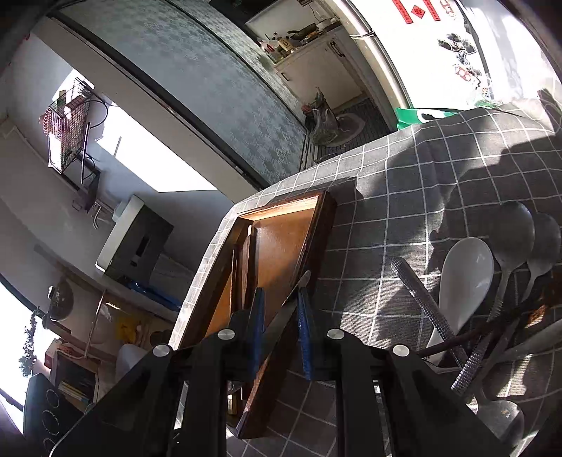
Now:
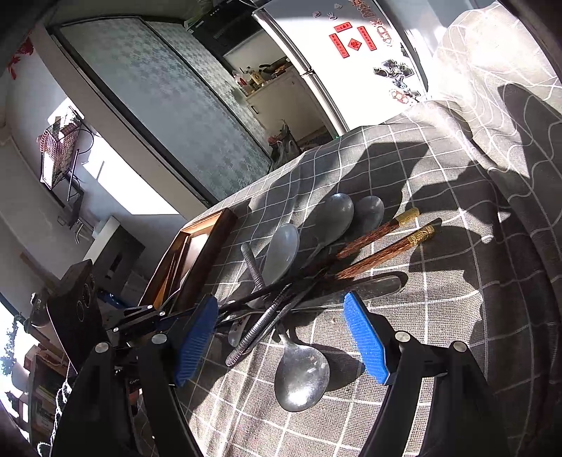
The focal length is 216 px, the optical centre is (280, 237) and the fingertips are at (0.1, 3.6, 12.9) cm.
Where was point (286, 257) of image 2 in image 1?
[475, 284]
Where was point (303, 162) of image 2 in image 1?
[428, 140]
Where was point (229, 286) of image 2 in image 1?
[367, 320]
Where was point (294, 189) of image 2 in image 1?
[429, 175]
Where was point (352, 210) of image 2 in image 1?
[531, 227]
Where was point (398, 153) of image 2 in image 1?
[538, 155]
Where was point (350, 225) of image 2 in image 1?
[533, 247]
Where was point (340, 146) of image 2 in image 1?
[473, 129]
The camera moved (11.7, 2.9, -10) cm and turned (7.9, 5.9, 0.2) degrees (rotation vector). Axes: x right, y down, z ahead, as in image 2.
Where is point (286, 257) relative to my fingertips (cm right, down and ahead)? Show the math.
In image 1: (475, 284)
Lens distortion: too large to triangulate
Estimated depth ≈ 20.5 cm
Right of the camera = (x − centre x) × depth / focal length = (286 − 280) × 20.5 / 216 = 0.6 cm
Down from the camera = (y − centre y) × depth / focal length = (257 − 237) × 20.5 / 216 = 1.9 cm
Offset = (right, down, depth) − fingertips = (0.6, 1.9, 20.5) − (0.1, 3.6, 12.9) = (0.5, -1.7, 7.6) cm
If I closed now, would that point be between the fingertips? no
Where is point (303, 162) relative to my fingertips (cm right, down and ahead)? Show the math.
In image 1: (428, 140)
Lens distortion: too large to triangulate
Estimated depth ≈ 32.3 cm
Right of the camera ≈ 3.6 cm
Down from the camera ≈ -11.6 cm
Offset = (right, down, depth) − fingertips = (3.6, -11.6, 32.3) − (0.1, 3.6, 12.9) = (3.5, -15.2, 19.4) cm
If I closed now, would that point be between the fingertips? no
